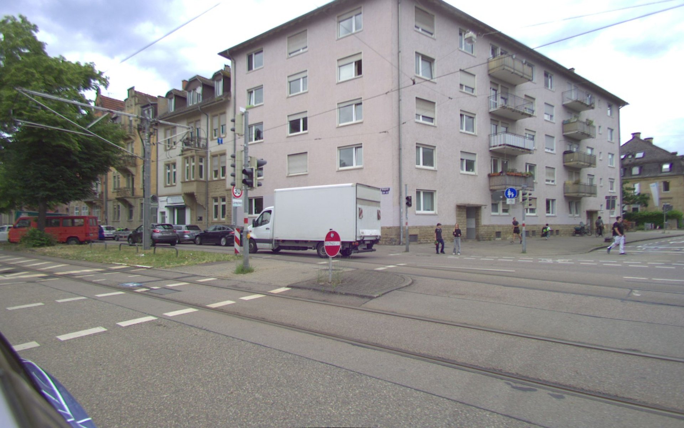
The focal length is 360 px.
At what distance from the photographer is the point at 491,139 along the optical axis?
2695 centimetres

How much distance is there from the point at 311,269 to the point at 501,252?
1255 cm

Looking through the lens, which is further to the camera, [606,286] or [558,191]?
[558,191]

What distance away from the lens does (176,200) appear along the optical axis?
34.7m

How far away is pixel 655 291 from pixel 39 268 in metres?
18.7

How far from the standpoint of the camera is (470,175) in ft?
84.7

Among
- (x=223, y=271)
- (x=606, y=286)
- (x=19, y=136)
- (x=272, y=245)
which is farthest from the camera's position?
(x=19, y=136)

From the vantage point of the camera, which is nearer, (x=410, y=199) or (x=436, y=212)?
(x=410, y=199)

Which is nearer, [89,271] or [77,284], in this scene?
[77,284]

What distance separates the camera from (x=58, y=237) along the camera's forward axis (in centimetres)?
2242

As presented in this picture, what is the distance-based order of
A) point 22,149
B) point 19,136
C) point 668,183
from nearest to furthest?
point 19,136, point 22,149, point 668,183

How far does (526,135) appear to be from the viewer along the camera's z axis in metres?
31.0

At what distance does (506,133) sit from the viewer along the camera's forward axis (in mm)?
26277

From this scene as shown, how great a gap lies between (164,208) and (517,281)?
35.3 metres

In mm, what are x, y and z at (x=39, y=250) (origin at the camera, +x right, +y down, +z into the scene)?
(-16720, 2078, 20003)

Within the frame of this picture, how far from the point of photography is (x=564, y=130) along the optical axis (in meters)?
34.2

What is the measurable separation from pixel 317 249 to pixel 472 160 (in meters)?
16.2

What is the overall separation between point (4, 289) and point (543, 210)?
35333 millimetres

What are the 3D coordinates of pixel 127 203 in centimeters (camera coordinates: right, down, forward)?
(-2311, -103, 3922)

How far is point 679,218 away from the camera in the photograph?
57.3 metres

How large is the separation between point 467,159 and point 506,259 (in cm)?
1254

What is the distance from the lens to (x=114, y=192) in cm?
4307

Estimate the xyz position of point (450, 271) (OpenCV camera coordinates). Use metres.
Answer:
(3.43, 1.72, 10.77)
